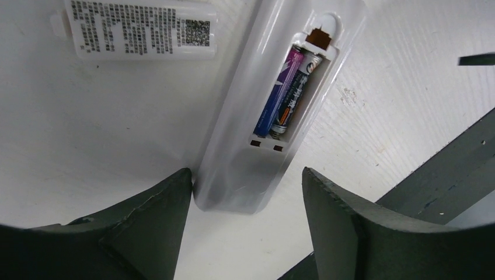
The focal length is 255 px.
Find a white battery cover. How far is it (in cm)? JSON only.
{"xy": [140, 30], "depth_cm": 10.5}
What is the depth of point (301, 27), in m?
0.10
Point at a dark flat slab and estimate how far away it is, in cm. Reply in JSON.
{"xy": [449, 169], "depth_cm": 22.9}
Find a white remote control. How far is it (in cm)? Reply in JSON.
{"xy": [257, 158], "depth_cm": 13.2}
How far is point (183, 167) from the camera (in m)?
0.15
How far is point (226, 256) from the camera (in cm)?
20.7
